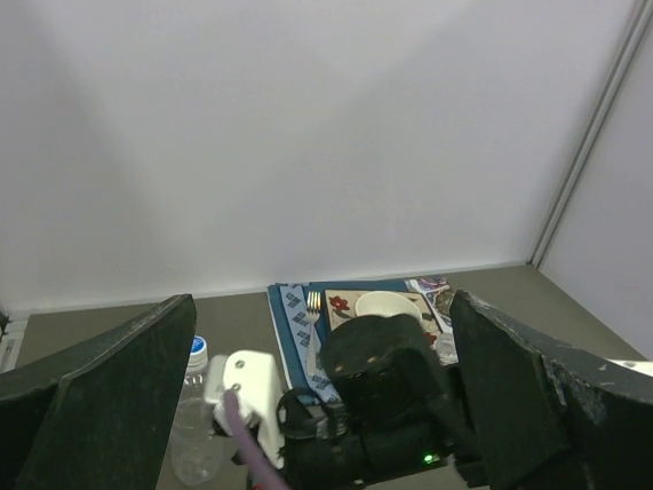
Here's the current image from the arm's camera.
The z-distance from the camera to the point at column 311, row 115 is 78.0 cm.
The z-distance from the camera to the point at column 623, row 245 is 94.8 cm.
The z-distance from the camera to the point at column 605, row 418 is 7.1 cm.
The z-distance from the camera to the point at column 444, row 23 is 77.2 cm.
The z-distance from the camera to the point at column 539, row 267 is 117.1 cm.
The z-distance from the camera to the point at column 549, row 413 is 8.6 cm.
